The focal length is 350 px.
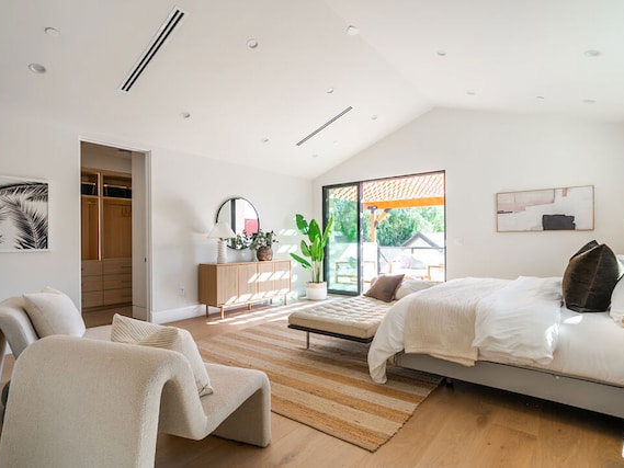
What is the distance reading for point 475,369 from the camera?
98.6 inches

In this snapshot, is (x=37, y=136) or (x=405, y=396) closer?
(x=405, y=396)

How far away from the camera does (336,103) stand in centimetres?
489

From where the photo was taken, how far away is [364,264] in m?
6.93

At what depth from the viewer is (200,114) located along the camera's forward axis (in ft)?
14.7

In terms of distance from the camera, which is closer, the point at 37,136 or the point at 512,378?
the point at 512,378

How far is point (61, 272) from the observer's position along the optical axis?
13.8 feet

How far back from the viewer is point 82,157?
5.95 m

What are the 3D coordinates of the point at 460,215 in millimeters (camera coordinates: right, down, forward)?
(2345, -294, 5408)

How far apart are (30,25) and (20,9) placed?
159 millimetres

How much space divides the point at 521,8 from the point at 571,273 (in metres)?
1.88

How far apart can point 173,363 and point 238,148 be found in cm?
472

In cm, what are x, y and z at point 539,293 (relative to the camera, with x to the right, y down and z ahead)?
(182, 47, 272)

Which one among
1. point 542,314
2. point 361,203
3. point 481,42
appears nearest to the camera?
point 542,314

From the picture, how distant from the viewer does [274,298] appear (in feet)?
21.5

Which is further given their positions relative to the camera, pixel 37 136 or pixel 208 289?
pixel 208 289

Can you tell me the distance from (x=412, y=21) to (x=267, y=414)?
3.25 metres

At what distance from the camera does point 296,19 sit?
334cm

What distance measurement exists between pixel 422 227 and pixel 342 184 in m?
2.02

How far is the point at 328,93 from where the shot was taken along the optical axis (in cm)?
462

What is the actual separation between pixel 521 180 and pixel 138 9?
4.93 metres

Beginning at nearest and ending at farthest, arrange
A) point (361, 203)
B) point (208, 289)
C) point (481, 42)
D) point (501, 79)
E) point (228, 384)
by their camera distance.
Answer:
point (228, 384) → point (481, 42) → point (501, 79) → point (208, 289) → point (361, 203)

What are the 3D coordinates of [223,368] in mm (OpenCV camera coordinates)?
(-509, 778, 2027)
